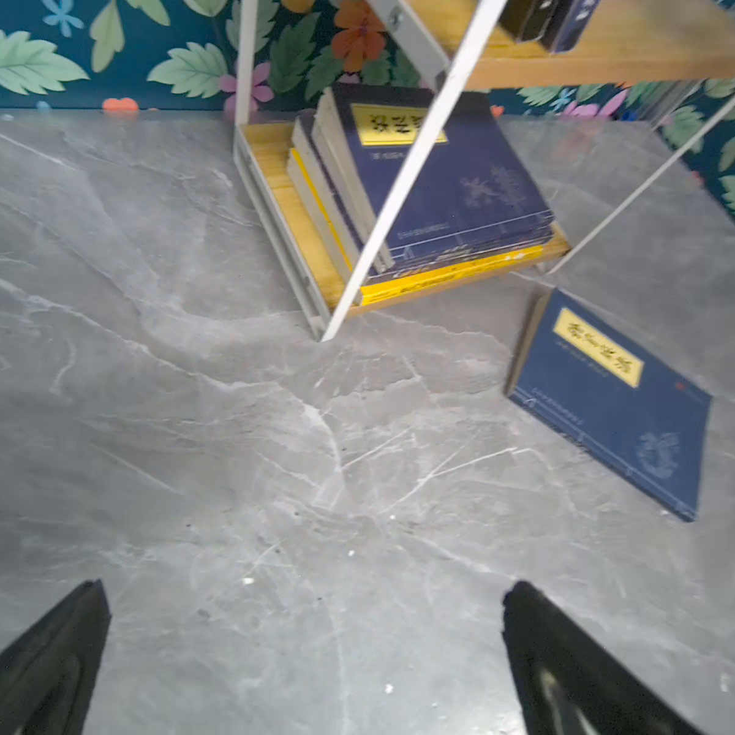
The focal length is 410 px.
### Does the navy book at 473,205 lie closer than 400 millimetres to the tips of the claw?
yes

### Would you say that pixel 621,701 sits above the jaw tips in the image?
no

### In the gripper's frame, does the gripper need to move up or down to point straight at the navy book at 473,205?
up

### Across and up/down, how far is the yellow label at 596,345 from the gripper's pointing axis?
right 288 millimetres, down 71 millimetres

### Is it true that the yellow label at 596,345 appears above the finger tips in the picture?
yes

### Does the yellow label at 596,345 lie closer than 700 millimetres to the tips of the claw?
yes

